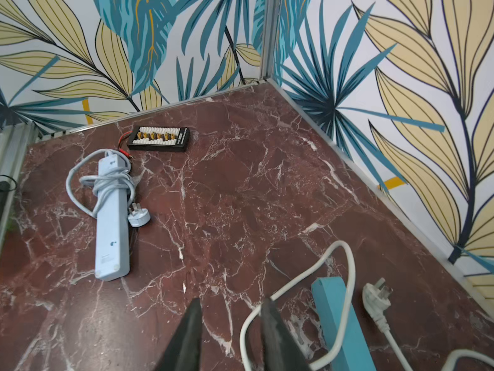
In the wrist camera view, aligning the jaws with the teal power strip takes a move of 14 cm right and 19 cm down.
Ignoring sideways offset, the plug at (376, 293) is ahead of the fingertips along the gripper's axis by 15 cm.
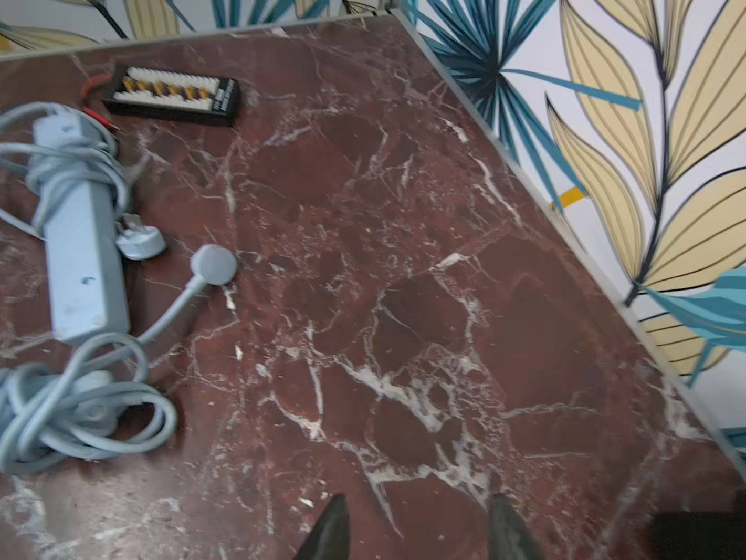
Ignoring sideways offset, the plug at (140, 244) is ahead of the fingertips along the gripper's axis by 27 cm.
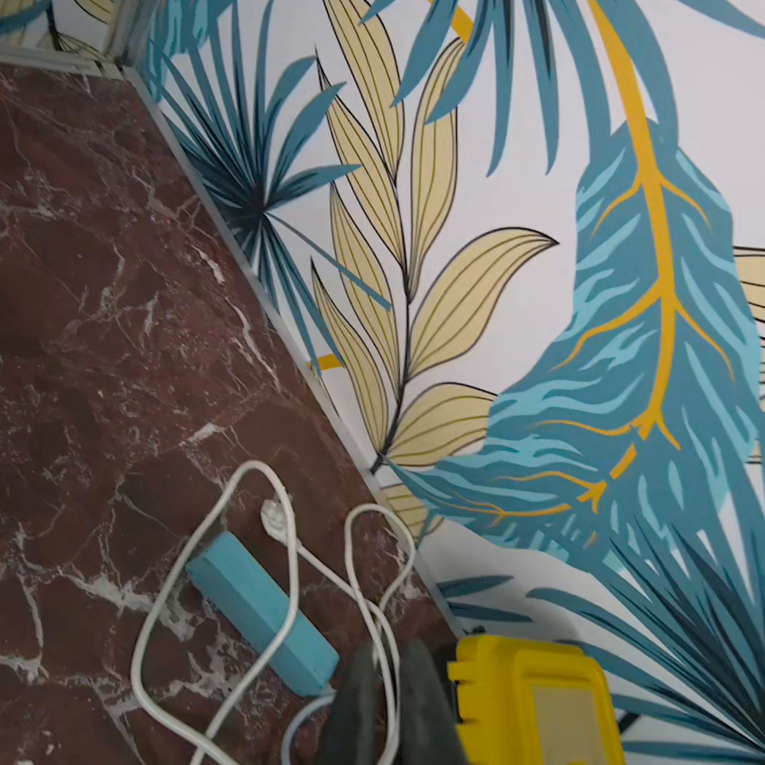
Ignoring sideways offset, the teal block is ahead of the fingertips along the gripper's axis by 25 cm.
